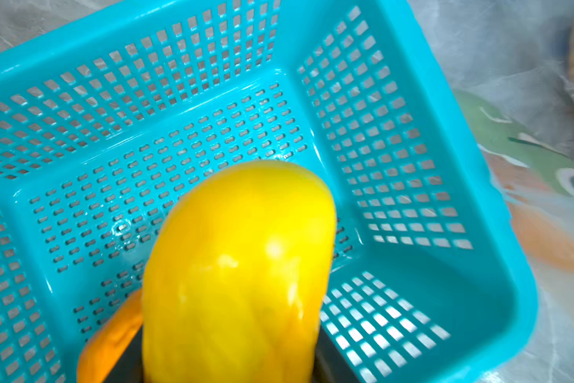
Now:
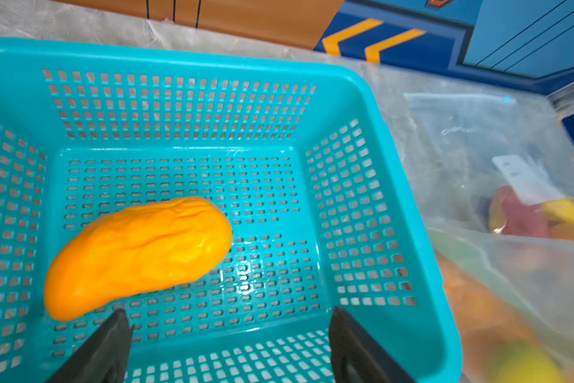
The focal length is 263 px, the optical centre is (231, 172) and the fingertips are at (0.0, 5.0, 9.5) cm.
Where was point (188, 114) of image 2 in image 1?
[138, 91]
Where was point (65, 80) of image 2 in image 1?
out of view
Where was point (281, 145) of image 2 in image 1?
[263, 71]
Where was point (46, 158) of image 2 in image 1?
[1, 213]
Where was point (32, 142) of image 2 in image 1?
out of view
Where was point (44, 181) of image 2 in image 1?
[12, 238]
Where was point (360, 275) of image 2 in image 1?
[388, 200]
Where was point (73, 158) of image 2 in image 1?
[31, 196]
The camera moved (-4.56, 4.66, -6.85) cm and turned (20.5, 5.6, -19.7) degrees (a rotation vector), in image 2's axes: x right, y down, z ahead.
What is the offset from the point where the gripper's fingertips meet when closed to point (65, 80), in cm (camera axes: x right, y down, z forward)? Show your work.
Match in image 1: out of view, so can't triangulate
Depth by eye ≈ 22.0 cm
Right of the camera ≈ -13.8 cm
Down from the camera ≈ -7.3 cm
From the fingertips = (right, down, depth) - fingertips = (-13.8, -7.3, 22.0) - (0.0, 5.0, 9.5) = (-13.8, -12.3, 12.5) cm
Is that point where the fingertips would close? no
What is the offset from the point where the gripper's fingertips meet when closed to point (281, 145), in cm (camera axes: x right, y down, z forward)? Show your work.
Match in image 1: (263, 71)
Lens distortion: small, but non-square pixels can throw off triangulation
Depth by eye ≈ 33.7 cm
Right of the camera ≈ 6.4 cm
Down from the camera ≈ -3.3 cm
From the fingertips = (right, down, depth) - fingertips = (6.4, -3.3, 33.7) - (0.0, 5.0, 9.5) = (6.4, -8.3, 24.2) cm
Is that point where the fingertips would close? no
